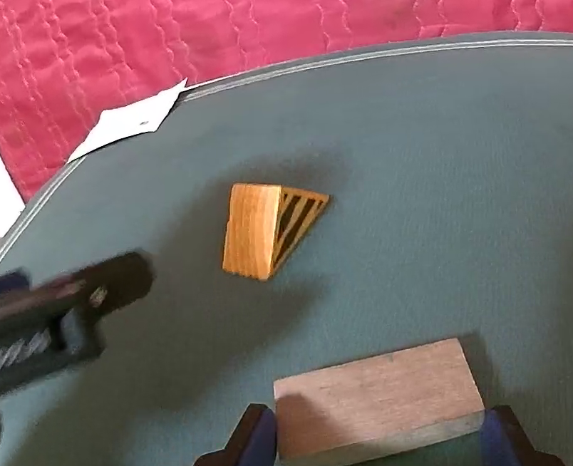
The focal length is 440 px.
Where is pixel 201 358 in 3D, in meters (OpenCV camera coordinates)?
(-0.037, 0.051, 0.176)

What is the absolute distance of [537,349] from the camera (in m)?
0.124

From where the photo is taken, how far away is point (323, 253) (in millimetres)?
199

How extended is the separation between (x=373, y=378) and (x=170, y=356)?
9.9cm

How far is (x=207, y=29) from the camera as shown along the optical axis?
48.7 centimetres

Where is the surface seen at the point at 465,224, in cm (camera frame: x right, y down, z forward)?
(7.7, -0.5, 18.1)

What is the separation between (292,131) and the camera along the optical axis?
0.311 metres

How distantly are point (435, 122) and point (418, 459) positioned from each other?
20.7 cm

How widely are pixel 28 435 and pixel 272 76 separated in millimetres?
378

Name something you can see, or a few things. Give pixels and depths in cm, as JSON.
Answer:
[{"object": "pale wooden block", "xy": [380, 408], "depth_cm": 11.4}, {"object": "green mat", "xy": [519, 173], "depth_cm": 19.6}]

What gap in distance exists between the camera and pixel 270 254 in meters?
0.194

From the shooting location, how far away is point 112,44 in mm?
538

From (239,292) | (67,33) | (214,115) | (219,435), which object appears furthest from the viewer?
(67,33)

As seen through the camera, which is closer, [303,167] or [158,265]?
[158,265]

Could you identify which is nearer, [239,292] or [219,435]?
[219,435]

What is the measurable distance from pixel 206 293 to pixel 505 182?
15.4cm

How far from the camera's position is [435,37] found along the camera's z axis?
407 mm

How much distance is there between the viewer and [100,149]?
47.1 centimetres
